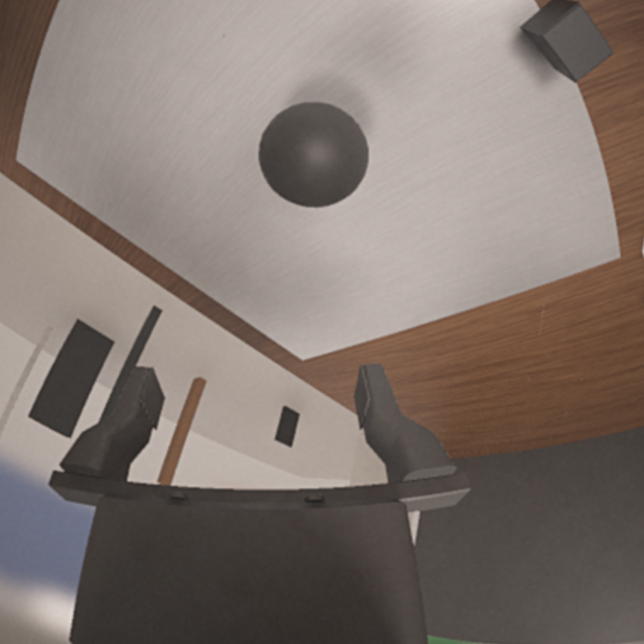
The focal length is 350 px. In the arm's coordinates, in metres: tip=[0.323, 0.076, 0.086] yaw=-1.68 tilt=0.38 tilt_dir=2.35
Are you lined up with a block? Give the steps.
Block: at (556, 54)
Spot straight below the gripper: (313, 194)
Offset right in the picture ≈ 0.114 m
Offset up in the picture ≈ 0.105 m
Picture right, in the arm's axes = (cos(yaw), sin(yaw)) = (cos(-1.68), sin(-1.68)) = (-0.109, -0.994)
Picture up, in the arm's axes = (-sin(yaw), cos(yaw)) = (0.994, -0.109)
Move = offset right × picture right + offset up × picture up = 0.114 × (-0.109, -0.994) + 0.105 × (0.994, -0.109) = (0.092, -0.125) m
Goal = tip + move = (0.323, 0.076) + (0.092, -0.125) = (0.415, -0.049) m
Distance to move = √(0.092² + (-0.125)²) = 0.155 m
Lined up (within 0.02 m)? 0.155 ≥ 0.02, so no
